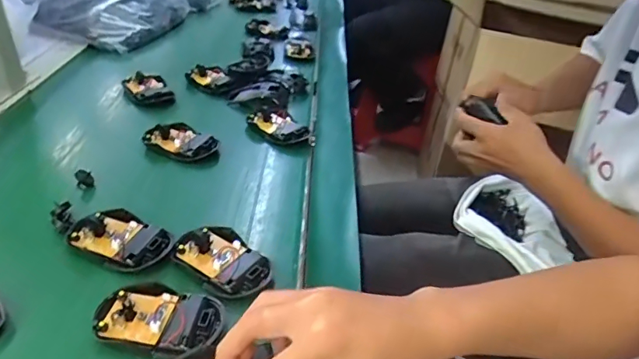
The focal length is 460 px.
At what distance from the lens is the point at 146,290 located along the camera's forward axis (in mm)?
377

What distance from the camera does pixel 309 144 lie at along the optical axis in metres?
0.61

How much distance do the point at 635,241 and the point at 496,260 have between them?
0.16 meters

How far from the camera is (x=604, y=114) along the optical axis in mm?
630

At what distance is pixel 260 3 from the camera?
3.590 feet

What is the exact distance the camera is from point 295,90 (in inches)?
28.32

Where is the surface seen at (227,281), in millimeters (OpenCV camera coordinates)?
(-78, 86, 389)

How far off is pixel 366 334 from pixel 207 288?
0.526ft

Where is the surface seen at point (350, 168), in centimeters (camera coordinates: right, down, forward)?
(3.7, -1.3, 54.5)

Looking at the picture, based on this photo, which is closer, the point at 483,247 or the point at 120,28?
the point at 483,247

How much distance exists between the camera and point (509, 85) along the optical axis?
2.353 ft

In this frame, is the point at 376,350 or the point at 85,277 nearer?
the point at 376,350

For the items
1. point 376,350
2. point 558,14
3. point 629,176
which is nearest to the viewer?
point 376,350

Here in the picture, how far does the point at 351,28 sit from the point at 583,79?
3.679 feet

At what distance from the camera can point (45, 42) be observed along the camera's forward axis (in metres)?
0.81

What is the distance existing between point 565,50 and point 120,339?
896 mm

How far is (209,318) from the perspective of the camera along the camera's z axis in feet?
1.18

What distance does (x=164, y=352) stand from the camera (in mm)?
337

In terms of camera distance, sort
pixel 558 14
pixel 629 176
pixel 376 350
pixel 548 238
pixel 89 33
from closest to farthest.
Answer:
pixel 376 350 → pixel 629 176 → pixel 548 238 → pixel 89 33 → pixel 558 14

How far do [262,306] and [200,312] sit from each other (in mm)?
71

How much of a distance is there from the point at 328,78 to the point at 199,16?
0.44 meters

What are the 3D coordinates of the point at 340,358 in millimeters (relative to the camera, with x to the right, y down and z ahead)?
(13, 108, 279)

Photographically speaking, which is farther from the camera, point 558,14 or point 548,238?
point 558,14
